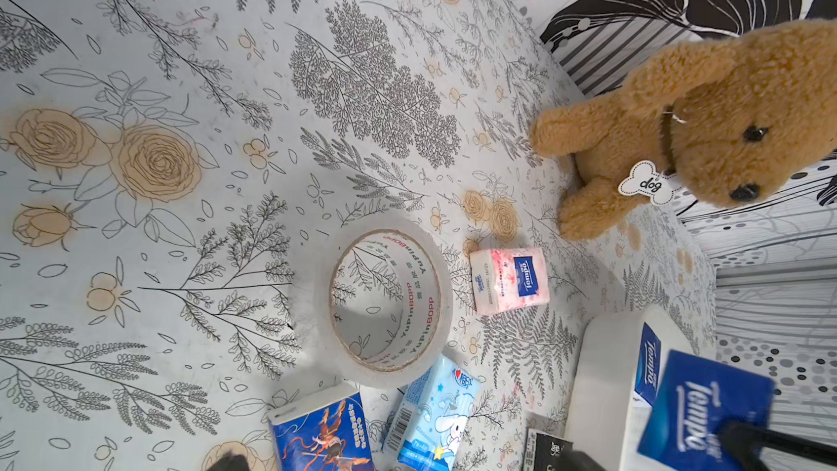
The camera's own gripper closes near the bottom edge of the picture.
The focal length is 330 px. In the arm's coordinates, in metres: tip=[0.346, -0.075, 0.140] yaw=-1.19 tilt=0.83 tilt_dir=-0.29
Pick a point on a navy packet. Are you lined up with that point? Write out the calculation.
Navy packet: at (708, 394)
Going straight down, the gripper lands at: (276, 396)
Offset right in the picture ≈ 0.238 m
Offset up in the picture ≈ -0.004 m
Picture right, in the arm's axes = (cos(yaw), sin(yaw)) = (cos(-1.19), sin(-1.19)) = (0.372, -0.928)
Picture up, in the arm's axes = (-sin(yaw), cos(yaw)) = (0.928, 0.372)
Move = offset right × picture right + offset up × picture up = 0.238 × (0.372, -0.928) + (-0.004) × (0.928, 0.372) = (0.085, -0.222) m
New position = tip + move = (0.346, -0.075) + (0.085, -0.222) = (0.431, -0.297) m
Length of the move = √(0.085² + (-0.222)²) = 0.238 m
Lined up (within 0.02 m)? 0.238 ≥ 0.02, so no
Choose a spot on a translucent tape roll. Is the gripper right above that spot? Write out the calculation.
Translucent tape roll: at (382, 293)
Going straight down, the gripper lands at: (276, 396)
Offset right in the picture ≈ 0.074 m
Offset up in the picture ≈ 0.061 m
Picture right, in the arm's axes = (cos(yaw), sin(yaw)) = (cos(-1.19), sin(-1.19)) = (0.372, -0.928)
Picture up, in the arm's axes = (-sin(yaw), cos(yaw)) = (0.928, 0.372)
Move = offset right × picture right + offset up × picture up = 0.074 × (0.372, -0.928) + 0.061 × (0.928, 0.372) = (0.084, -0.046) m
New position = tip + move = (0.346, -0.075) + (0.084, -0.046) = (0.430, -0.121) m
Length of the move = √(0.084² + (-0.046)²) = 0.096 m
Lined up (within 0.02 m)? 0.096 ≥ 0.02, so no
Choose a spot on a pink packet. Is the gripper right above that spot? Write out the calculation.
Pink packet: at (507, 273)
Going straight down, the gripper lands at: (276, 396)
Offset right in the picture ≈ 0.179 m
Offset up in the picture ≈ 0.080 m
Picture right, in the arm's axes = (cos(yaw), sin(yaw)) = (cos(-1.19), sin(-1.19)) = (0.372, -0.928)
Picture up, in the arm's axes = (-sin(yaw), cos(yaw)) = (0.928, 0.372)
Move = offset right × picture right + offset up × picture up = 0.179 × (0.372, -0.928) + 0.080 × (0.928, 0.372) = (0.141, -0.136) m
New position = tip + move = (0.346, -0.075) + (0.141, -0.136) = (0.487, -0.211) m
Length of the move = √(0.141² + (-0.136)²) = 0.196 m
Lined up (within 0.02 m)? 0.196 ≥ 0.02, so no
